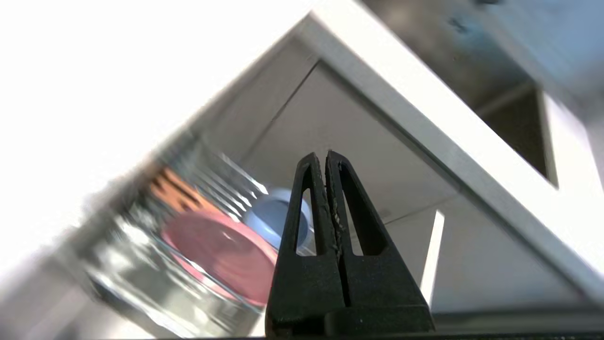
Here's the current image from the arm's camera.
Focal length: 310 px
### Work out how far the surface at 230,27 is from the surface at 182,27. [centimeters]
5

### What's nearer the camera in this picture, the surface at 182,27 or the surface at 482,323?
surface at 182,27

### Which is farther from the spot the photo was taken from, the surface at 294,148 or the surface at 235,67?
surface at 294,148

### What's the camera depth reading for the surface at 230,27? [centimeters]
32

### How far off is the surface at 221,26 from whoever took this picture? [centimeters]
32

